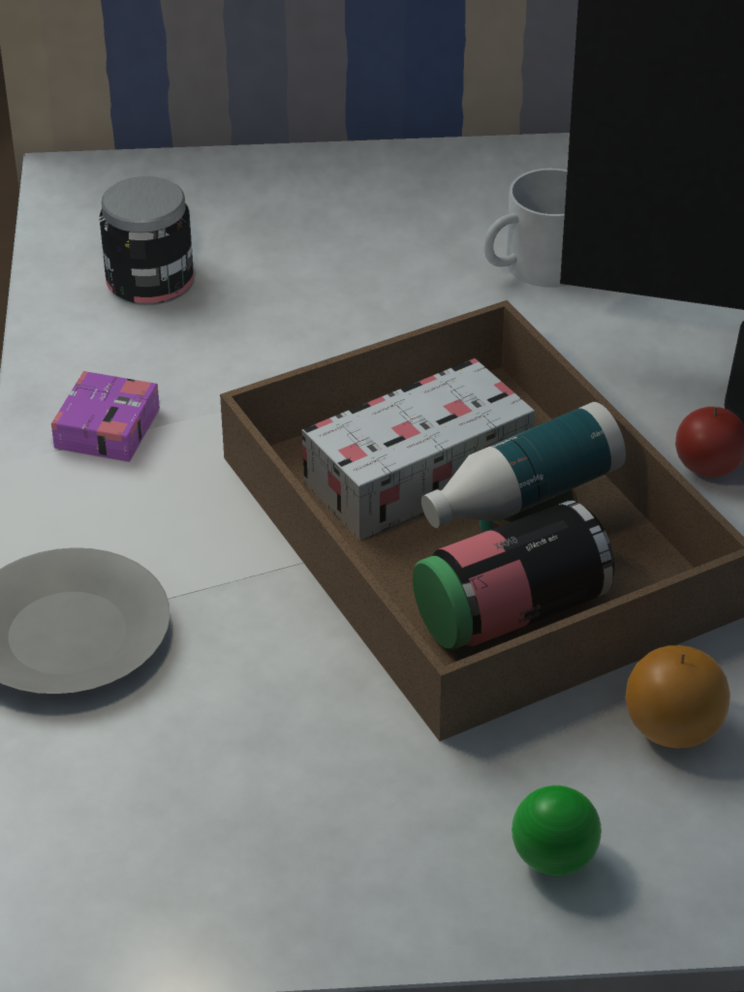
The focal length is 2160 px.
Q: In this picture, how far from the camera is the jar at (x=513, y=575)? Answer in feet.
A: 5.8 feet.
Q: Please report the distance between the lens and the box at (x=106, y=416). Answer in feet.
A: 6.5 feet.
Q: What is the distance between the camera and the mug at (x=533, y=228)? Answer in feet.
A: 7.1 feet.
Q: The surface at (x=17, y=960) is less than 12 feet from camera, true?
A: Yes.
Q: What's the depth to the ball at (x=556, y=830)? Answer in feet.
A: 5.2 feet.
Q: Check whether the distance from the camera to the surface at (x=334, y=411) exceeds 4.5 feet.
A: Yes.
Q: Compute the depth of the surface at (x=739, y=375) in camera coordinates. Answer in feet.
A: 6.8 feet.
